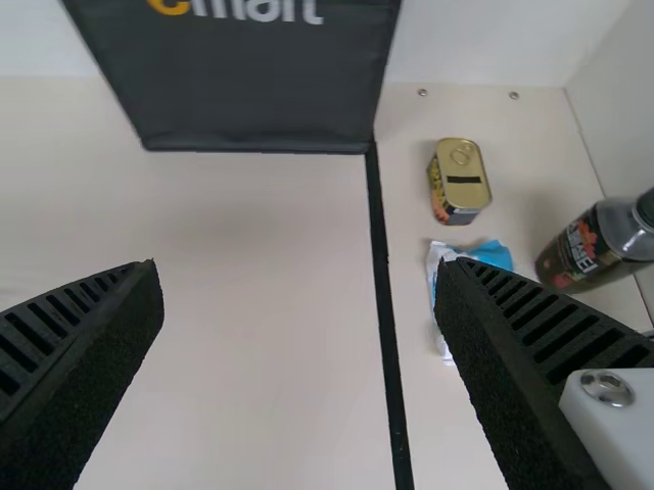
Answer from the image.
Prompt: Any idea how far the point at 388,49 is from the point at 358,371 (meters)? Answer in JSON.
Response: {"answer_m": 0.324}

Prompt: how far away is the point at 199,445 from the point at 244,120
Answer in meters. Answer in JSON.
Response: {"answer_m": 0.354}

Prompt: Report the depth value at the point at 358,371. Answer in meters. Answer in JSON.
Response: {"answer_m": 0.414}

